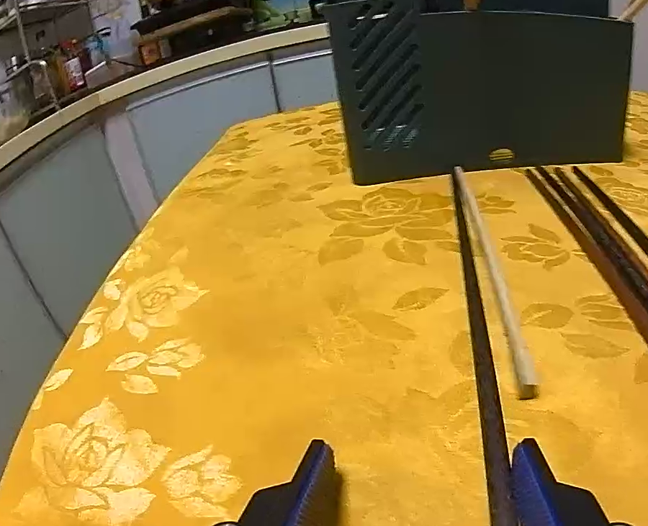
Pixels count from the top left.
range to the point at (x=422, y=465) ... 0.120 metres
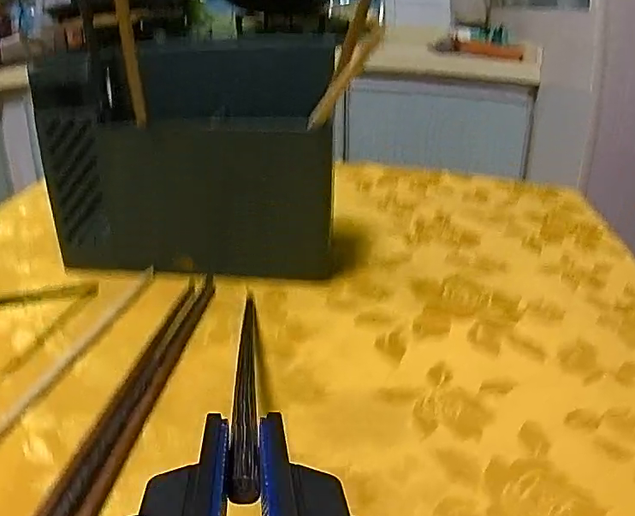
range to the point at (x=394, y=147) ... 1.052 metres
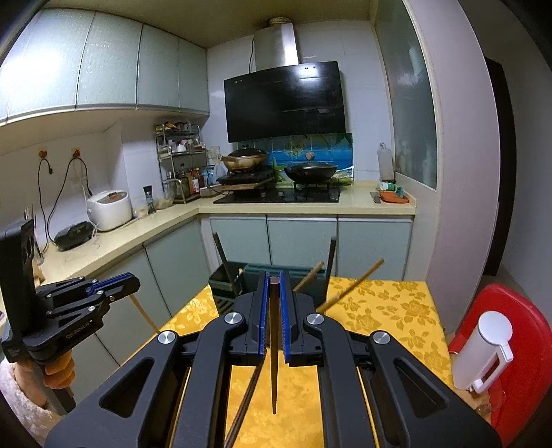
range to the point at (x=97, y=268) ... 0.591 metres
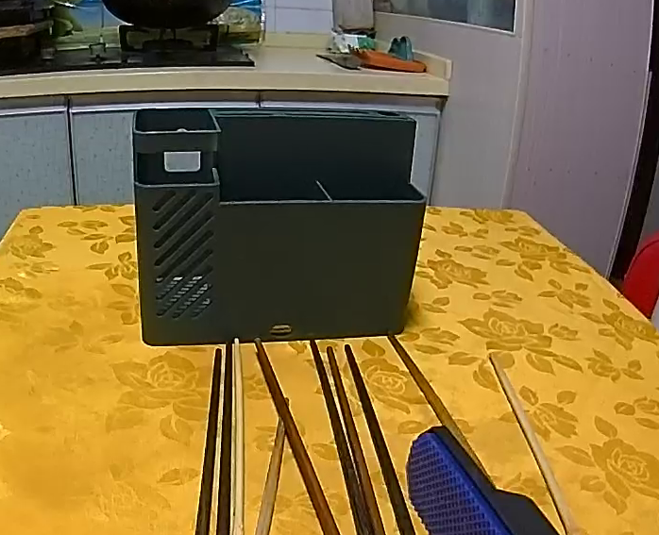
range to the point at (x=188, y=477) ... 0.307 metres
